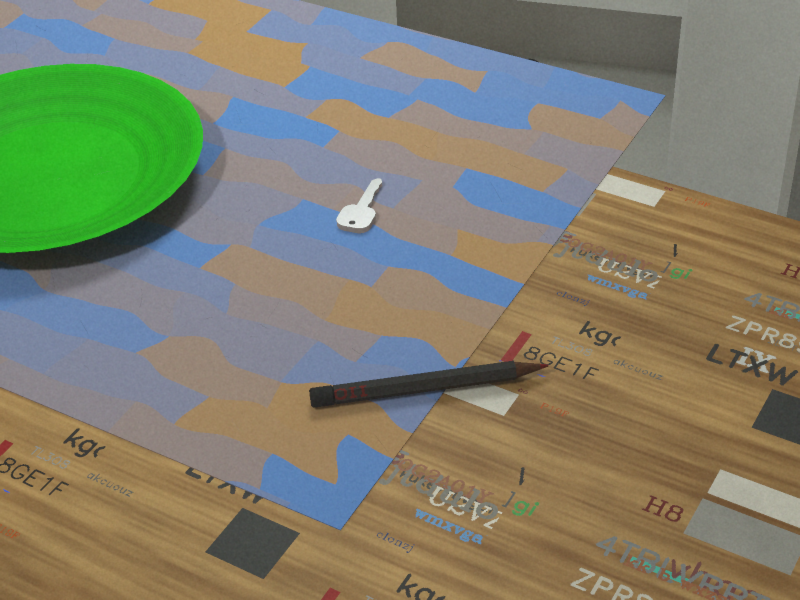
depth reading for the spot at column 239, row 191 (cm): 87
depth reading for the key at column 360, row 212 (cm): 84
depth reading for the pencil at column 420, row 382 (cm): 73
